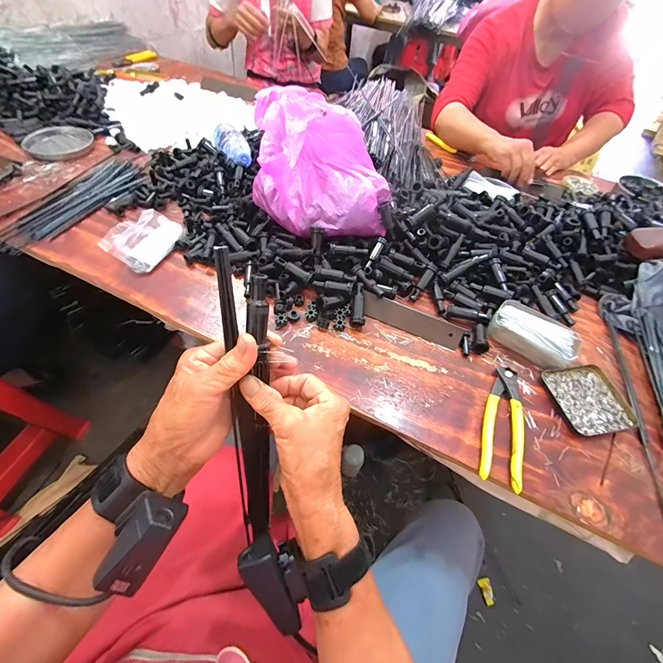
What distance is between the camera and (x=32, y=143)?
727mm

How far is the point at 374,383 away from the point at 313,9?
139.6 cm

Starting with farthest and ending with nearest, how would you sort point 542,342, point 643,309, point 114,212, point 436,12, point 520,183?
point 436,12 → point 520,183 → point 114,212 → point 643,309 → point 542,342

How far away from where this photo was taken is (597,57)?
818 millimetres

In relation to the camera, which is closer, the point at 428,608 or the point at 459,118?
the point at 428,608

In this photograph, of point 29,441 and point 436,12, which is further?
point 436,12

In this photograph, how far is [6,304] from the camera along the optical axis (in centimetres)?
75.8

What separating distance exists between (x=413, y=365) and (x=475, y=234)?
28.0 cm

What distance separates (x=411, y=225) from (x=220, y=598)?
1.915 feet

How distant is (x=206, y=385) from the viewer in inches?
9.95

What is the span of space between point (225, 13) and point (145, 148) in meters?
0.713

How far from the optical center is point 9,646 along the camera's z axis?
226 millimetres

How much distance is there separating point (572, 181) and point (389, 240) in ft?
1.865

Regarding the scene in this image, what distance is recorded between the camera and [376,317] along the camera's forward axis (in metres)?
0.509

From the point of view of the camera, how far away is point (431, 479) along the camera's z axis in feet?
3.485

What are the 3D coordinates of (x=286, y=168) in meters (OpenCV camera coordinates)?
(-0.066, -0.240, 0.475)

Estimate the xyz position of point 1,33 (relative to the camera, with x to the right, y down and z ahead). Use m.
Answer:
(-0.992, -0.893, 0.968)

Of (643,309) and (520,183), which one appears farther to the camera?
(520,183)

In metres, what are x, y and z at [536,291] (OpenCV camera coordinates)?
(0.342, -0.066, 0.539)

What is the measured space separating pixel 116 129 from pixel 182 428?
2.888ft

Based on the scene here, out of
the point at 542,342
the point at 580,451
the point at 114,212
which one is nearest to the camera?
the point at 580,451

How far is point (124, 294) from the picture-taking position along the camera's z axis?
500 mm

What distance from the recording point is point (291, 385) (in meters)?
0.313
